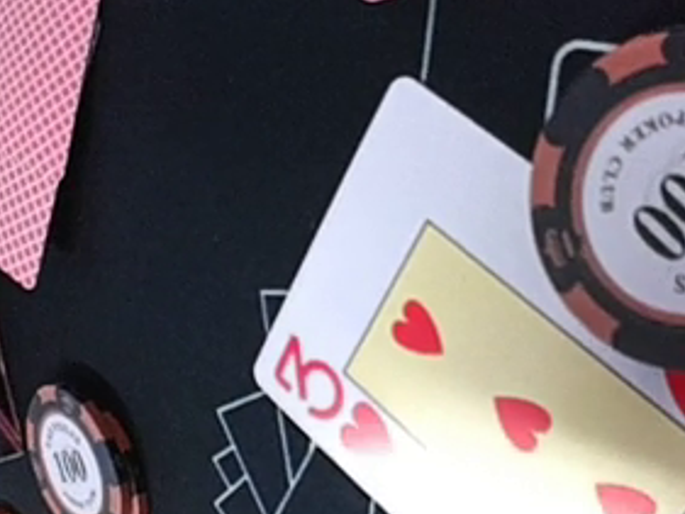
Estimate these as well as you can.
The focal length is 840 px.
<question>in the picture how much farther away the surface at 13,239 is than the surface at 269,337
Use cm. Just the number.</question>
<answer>3.8</answer>
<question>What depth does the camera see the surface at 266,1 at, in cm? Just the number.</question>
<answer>13.8</answer>
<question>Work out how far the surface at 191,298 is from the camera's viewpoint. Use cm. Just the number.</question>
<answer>16.0</answer>
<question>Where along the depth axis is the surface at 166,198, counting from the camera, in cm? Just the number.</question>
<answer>16.1</answer>
